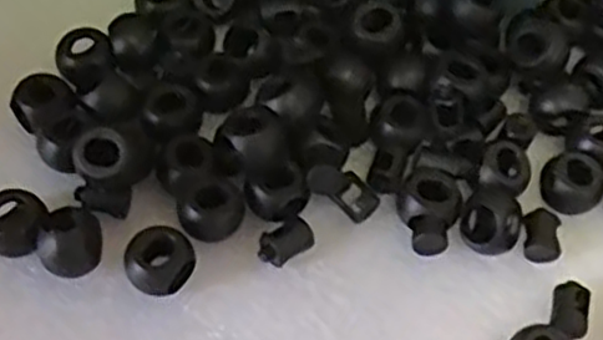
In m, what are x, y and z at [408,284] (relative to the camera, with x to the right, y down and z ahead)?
(0.029, 0.031, 0.238)

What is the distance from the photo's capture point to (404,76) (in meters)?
0.263

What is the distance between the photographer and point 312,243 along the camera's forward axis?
238mm

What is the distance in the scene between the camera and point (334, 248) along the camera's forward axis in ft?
0.792

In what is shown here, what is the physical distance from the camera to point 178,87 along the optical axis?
252 mm

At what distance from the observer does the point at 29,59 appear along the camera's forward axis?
0.818ft

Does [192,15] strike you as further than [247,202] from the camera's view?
Yes

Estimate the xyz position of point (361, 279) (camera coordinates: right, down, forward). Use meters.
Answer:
(0.016, 0.030, 0.238)

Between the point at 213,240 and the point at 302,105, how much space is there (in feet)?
0.143

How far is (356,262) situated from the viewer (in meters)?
0.241

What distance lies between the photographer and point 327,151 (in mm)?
245

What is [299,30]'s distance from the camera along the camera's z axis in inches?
10.39

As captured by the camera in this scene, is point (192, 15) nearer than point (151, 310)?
No

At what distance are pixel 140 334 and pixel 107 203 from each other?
0.120 feet

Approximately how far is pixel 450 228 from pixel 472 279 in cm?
1.5

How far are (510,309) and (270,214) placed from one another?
2.67 inches

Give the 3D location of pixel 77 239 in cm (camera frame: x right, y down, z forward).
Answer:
(-5.6, 1.7, 21.9)

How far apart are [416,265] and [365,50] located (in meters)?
0.066

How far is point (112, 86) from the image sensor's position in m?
0.244

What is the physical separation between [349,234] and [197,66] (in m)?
0.065
